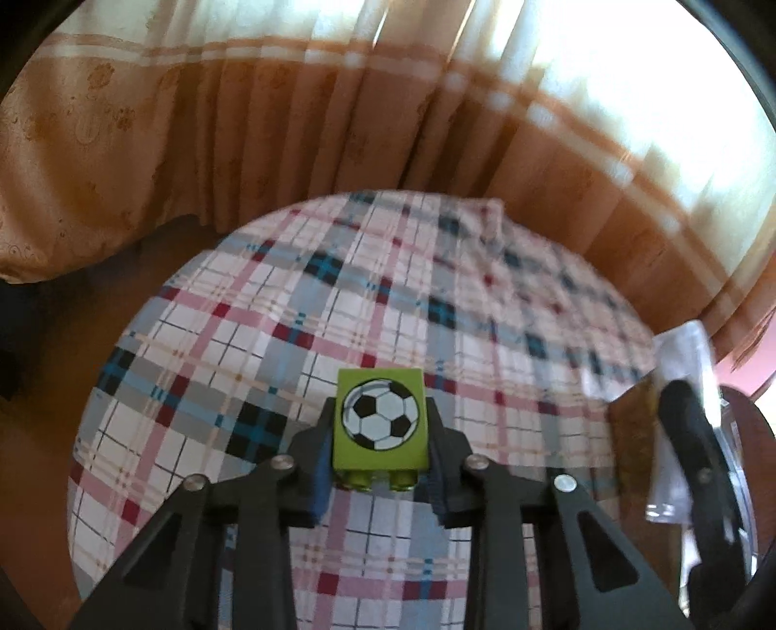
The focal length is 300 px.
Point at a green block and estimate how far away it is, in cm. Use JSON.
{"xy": [379, 420], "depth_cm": 9.6}
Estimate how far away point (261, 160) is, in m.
0.661
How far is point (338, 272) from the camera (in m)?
0.181
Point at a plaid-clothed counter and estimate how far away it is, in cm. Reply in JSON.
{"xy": [243, 339], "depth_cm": 13.4}
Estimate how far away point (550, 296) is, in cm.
24.8
